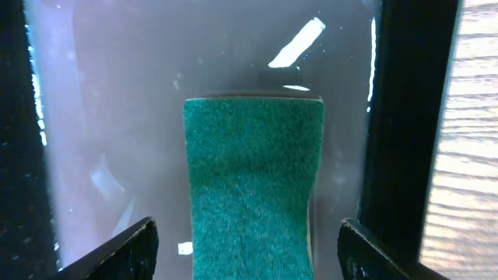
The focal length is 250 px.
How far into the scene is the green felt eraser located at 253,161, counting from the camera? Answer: About 4 in from the camera.
